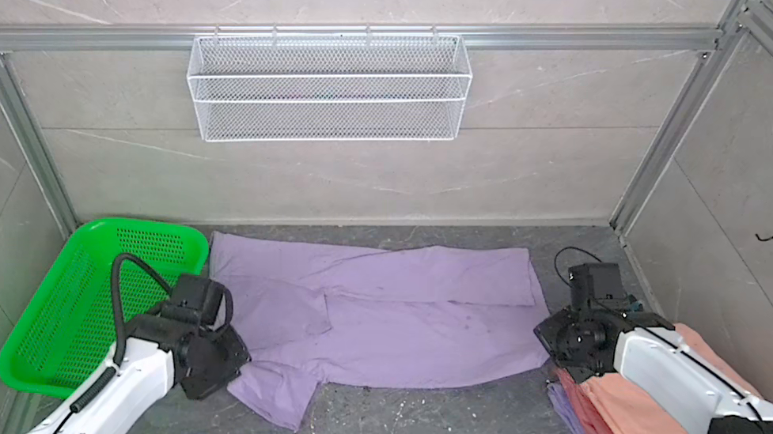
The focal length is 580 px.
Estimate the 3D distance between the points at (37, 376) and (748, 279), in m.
1.187
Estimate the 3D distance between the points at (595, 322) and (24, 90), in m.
0.987
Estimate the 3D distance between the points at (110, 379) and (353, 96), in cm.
57.4
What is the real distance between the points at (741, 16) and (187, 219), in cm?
105.7
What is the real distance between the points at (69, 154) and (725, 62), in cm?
117.9
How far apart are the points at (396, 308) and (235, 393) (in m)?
0.356
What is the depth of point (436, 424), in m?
0.945
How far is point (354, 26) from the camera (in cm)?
92.0
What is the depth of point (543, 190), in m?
1.206
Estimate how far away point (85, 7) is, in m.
0.909
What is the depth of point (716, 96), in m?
0.998
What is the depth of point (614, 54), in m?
0.975
